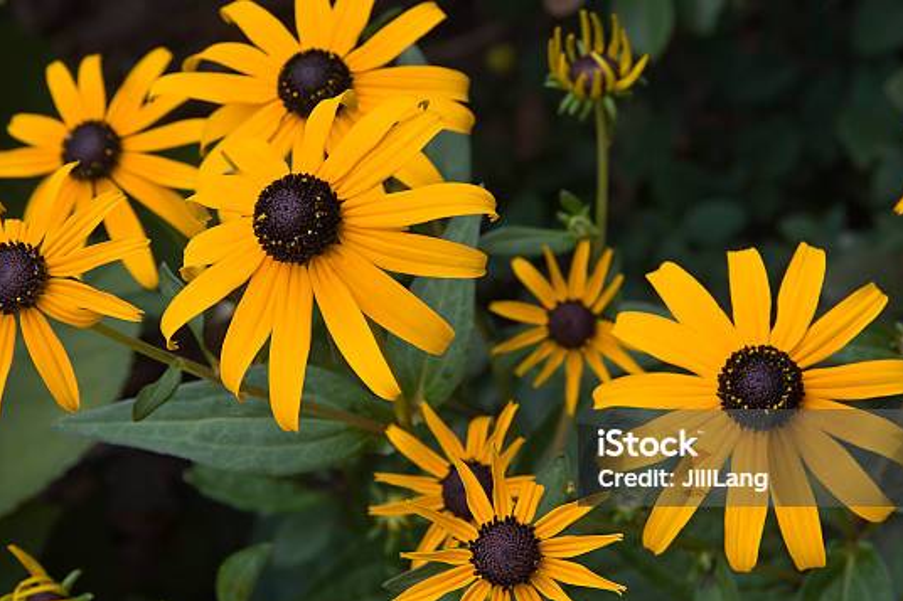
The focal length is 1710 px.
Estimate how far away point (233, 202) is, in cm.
32.6
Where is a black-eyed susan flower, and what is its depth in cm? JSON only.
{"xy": [324, 249], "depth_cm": 32.3}
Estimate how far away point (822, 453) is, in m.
0.317
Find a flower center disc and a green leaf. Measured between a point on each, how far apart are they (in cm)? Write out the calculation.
Flower center disc: at (297, 218), depth ≈ 31.6 cm
Green leaf: at (240, 428), depth ≈ 35.8 cm
Offset across the image ≈ 4.4 cm
Depth offset = 35.8 - 31.6 = 4.2 cm
Straight-line distance = √(offset across the image² + depth offset²) = √(4.4² + 4.2²) = 6.1 cm
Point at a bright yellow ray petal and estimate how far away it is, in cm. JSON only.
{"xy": [351, 330], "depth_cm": 31.5}
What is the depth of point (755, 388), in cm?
31.2
